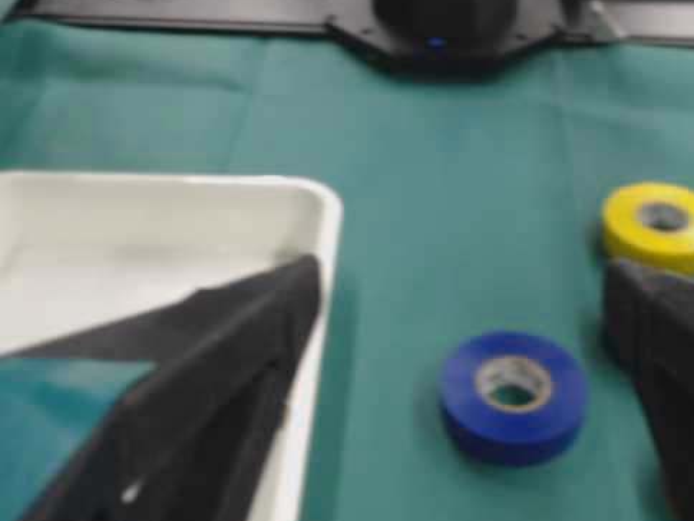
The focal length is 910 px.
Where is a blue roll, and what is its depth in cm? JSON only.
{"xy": [511, 388], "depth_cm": 47.8}
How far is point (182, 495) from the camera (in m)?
0.129
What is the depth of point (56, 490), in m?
0.091
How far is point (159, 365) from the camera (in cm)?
10.7
